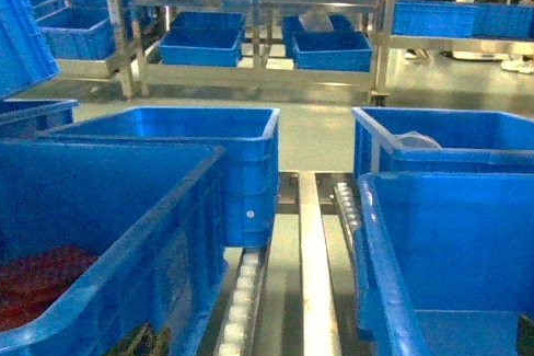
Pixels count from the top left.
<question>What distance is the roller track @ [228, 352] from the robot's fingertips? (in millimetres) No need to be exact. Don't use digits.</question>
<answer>Three hundred sixty-three millimetres</answer>
